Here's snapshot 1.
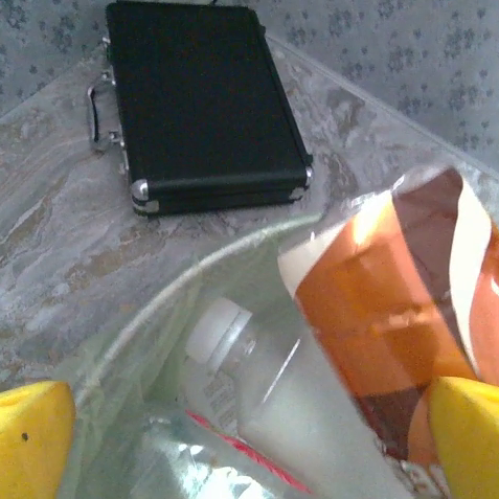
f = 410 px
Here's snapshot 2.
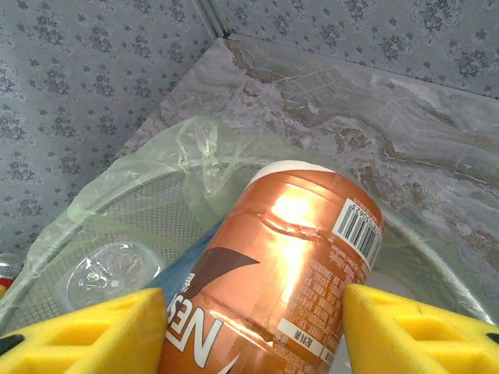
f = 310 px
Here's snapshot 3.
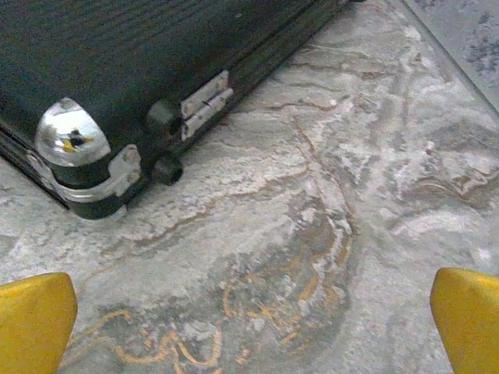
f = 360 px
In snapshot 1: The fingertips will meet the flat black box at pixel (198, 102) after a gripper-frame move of 6 centimeters to the left, 2 centimeters up and 44 centimeters forward.
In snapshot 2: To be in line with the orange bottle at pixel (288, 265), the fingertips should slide 1 centimeter to the right.
